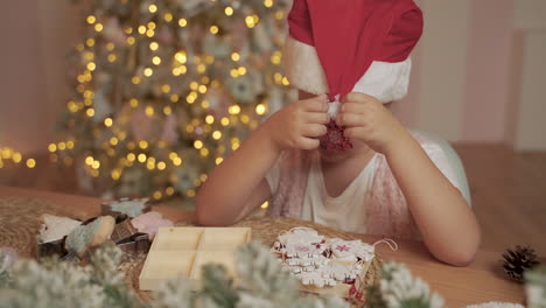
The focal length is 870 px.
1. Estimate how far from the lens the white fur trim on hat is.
About 1.39 m.
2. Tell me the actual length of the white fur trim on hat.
About 0.21 m.
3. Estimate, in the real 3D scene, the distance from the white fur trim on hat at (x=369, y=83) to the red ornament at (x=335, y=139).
About 0.11 m.
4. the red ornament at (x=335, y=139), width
About 0.05 m.
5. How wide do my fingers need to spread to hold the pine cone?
About 0.05 m.
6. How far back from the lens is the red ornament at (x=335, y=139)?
About 1.38 m.
